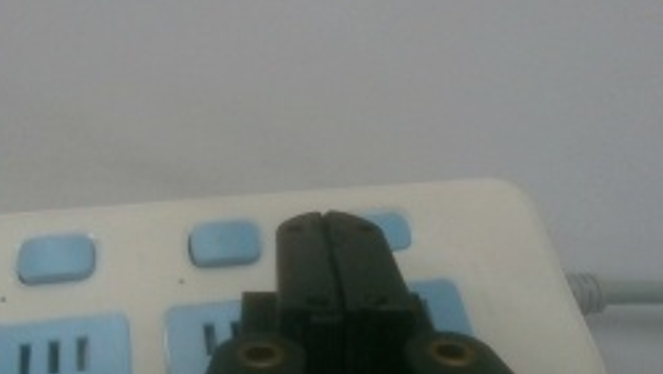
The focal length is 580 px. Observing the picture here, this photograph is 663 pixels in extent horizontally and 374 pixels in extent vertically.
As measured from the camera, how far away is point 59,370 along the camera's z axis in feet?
0.395

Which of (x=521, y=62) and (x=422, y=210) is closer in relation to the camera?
(x=422, y=210)

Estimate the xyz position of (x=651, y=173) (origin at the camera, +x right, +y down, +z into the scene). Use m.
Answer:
(0.123, -0.005, 0.238)

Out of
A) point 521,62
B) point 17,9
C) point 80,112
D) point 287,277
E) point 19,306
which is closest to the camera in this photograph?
point 287,277

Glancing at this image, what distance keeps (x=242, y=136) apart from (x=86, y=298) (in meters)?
0.091

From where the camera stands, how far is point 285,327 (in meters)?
0.081

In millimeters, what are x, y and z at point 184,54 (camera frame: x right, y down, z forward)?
(-58, -52, 223)

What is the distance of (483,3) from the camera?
0.277 metres

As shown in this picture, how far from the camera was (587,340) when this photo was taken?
15.4 cm

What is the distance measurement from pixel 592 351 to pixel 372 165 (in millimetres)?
93

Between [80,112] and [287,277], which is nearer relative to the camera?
[287,277]

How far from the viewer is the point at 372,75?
237 millimetres

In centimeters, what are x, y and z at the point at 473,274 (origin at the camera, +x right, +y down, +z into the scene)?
(3.8, 2.4, 15.8)

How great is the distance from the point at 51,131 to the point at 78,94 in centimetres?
1.9

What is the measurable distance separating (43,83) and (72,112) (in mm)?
18

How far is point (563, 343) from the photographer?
152 millimetres

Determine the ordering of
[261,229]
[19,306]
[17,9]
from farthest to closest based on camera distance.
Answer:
1. [17,9]
2. [261,229]
3. [19,306]

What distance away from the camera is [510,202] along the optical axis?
0.575 feet

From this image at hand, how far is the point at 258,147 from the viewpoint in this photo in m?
0.205

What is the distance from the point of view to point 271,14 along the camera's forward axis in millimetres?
245

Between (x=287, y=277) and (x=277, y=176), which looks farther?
(x=277, y=176)

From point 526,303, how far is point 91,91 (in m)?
0.160
